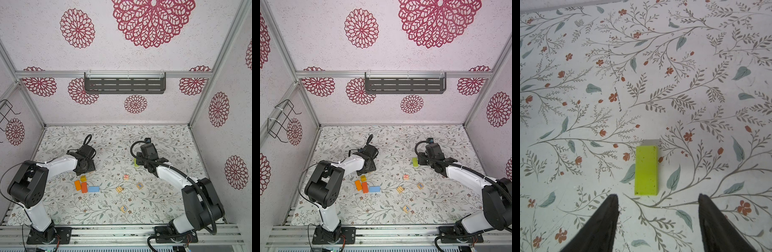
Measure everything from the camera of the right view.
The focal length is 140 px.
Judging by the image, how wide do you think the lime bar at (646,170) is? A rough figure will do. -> About 3 cm
